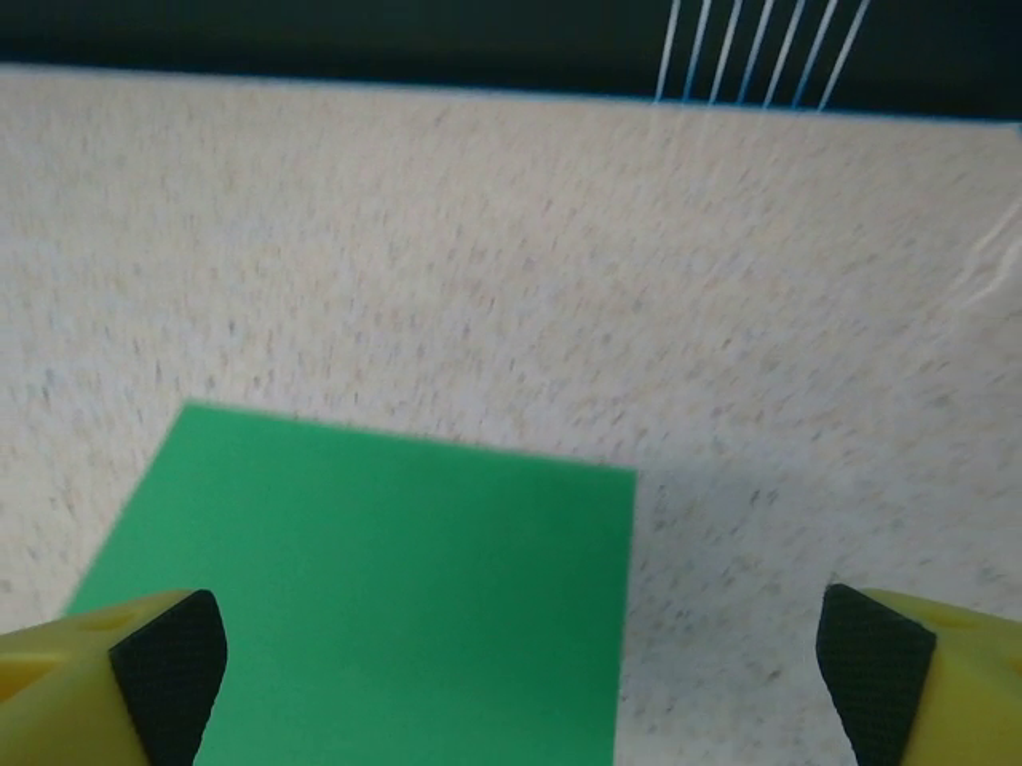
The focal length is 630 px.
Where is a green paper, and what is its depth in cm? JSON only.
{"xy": [420, 594], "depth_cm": 21.7}
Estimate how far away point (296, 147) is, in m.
0.374
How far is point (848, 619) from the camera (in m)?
0.087
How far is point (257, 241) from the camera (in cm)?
32.4
